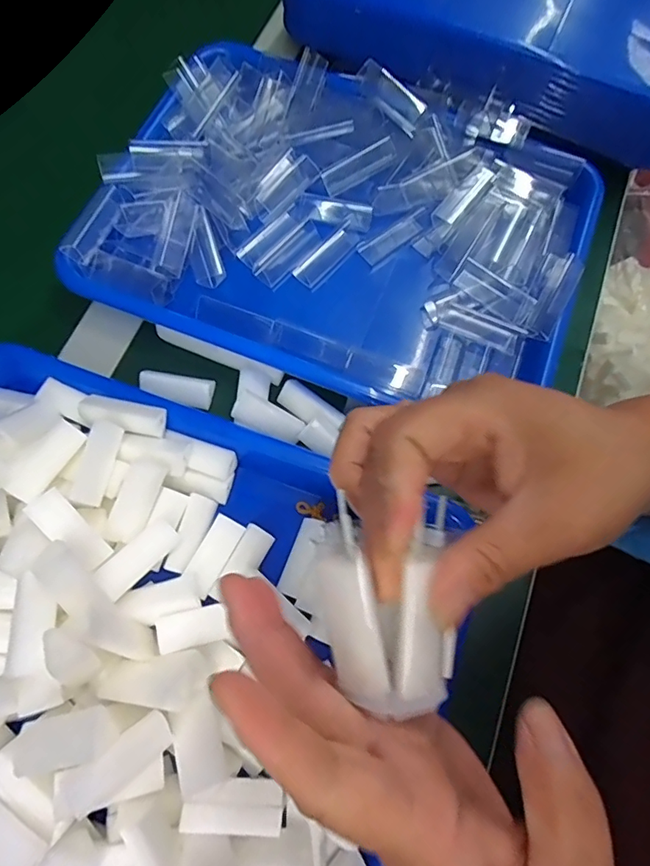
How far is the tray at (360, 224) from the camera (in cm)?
35.5
